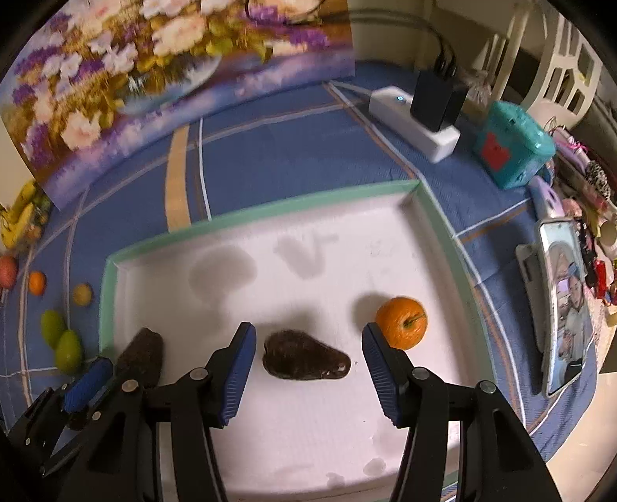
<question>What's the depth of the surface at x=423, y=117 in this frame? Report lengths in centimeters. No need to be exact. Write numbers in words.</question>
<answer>Twenty-one centimetres.</answer>
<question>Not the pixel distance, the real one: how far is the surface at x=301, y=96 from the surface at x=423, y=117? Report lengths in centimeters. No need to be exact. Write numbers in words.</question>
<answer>Eighteen centimetres.</answer>
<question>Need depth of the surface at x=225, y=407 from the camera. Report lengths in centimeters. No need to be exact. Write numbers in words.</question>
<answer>Six centimetres.</answer>
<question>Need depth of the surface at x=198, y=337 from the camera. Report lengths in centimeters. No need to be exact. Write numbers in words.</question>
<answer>Sixteen centimetres.</answer>
